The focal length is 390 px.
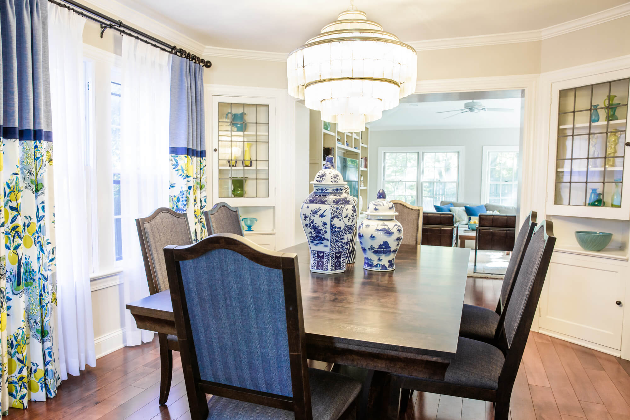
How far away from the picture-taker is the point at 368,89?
206 cm

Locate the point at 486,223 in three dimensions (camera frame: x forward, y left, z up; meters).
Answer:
(5.41, -2.36, -0.19)

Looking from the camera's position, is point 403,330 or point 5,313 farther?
point 5,313

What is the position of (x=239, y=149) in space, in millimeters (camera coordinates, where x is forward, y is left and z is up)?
(3908, 749, 597)

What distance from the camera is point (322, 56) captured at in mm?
2006

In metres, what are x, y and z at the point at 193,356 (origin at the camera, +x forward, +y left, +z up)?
(1.16, 0.36, -0.43)

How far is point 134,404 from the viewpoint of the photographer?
2123 mm

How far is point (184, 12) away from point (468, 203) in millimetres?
7566

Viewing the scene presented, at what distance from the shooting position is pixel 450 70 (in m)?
3.52

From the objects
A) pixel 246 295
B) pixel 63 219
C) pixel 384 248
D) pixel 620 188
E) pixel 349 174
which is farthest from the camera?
pixel 349 174

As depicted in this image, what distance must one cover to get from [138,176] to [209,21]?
135 centimetres

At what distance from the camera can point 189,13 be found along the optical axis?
2.96 m

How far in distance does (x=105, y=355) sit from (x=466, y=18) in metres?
3.62

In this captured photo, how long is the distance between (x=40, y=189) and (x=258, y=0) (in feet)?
6.02

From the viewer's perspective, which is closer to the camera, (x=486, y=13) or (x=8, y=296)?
(x=8, y=296)

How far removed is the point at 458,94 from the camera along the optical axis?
3564 mm

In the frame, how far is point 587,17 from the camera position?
2947 mm

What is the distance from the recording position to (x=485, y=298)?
13.7ft

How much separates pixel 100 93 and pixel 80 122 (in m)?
0.40

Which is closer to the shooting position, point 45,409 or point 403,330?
point 403,330

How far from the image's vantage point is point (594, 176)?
302 cm

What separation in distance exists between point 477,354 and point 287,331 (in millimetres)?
942

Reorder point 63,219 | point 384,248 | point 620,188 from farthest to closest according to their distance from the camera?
point 620,188
point 63,219
point 384,248
